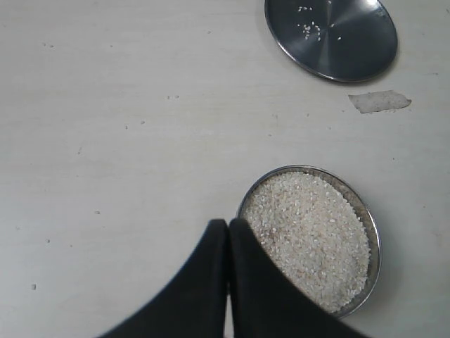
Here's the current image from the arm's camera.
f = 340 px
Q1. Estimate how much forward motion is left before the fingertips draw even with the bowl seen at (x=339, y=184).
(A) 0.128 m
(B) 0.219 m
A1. (B) 0.219 m

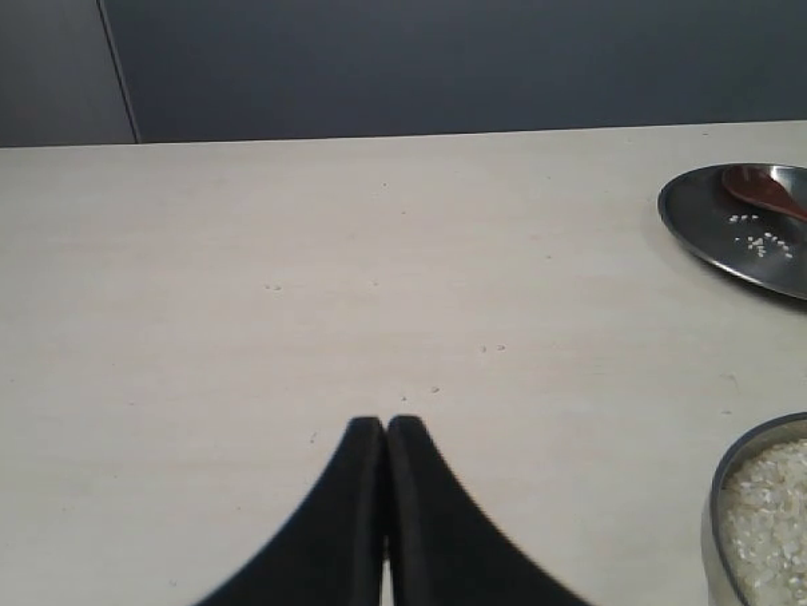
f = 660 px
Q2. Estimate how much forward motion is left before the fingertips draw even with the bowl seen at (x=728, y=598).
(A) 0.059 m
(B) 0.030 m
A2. (A) 0.059 m

